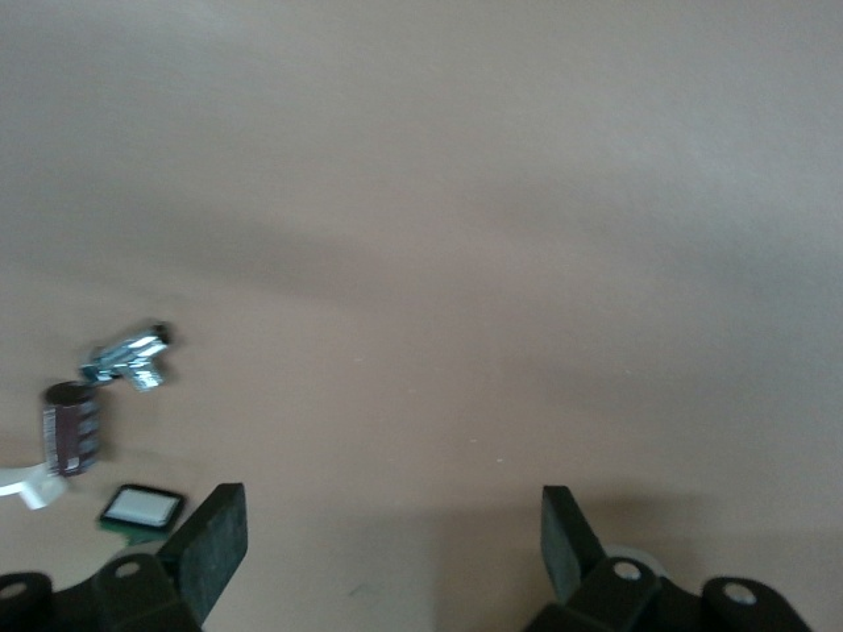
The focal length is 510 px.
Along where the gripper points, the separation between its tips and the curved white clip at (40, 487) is 20 centimetres.
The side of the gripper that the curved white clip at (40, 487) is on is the left.
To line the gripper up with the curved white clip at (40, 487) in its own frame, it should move 27 centimetres to the left and 8 centimetres down.
